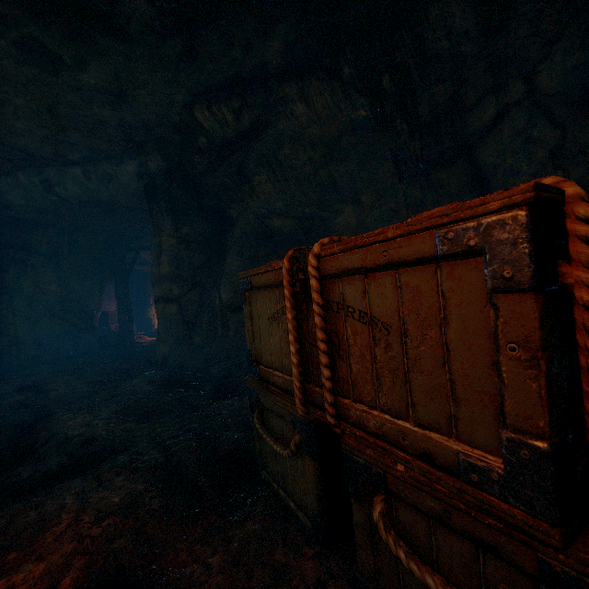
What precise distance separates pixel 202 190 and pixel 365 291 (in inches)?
262

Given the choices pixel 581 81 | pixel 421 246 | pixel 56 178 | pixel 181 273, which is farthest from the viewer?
pixel 56 178

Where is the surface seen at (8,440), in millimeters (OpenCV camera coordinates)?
(-3595, 1835, 3705)

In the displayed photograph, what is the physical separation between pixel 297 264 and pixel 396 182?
4711 millimetres

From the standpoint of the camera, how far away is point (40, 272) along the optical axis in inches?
380

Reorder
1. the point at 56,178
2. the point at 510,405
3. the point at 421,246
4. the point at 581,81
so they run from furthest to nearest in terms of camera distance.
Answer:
1. the point at 56,178
2. the point at 581,81
3. the point at 421,246
4. the point at 510,405

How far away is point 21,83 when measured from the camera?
4621 mm

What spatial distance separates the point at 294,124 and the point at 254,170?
136 cm

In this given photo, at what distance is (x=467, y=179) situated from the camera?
182 inches

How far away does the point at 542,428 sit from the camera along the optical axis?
73cm

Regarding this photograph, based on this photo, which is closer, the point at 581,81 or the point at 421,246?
the point at 421,246

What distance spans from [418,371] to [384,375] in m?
0.17

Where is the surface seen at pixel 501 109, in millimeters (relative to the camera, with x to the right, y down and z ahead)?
(2839, -2536, 4047)

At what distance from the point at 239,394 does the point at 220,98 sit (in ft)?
16.6

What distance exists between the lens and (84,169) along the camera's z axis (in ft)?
23.8

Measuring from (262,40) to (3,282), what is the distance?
32.0 feet

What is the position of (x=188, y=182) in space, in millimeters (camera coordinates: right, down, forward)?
(-2505, -2636, 6941)

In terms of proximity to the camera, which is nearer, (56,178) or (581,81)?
(581,81)

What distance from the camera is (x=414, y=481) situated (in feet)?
3.49

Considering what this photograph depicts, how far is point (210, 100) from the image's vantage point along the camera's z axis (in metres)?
5.18

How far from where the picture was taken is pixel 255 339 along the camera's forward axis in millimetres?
2328

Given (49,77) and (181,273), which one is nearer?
(49,77)

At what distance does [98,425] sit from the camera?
148 inches
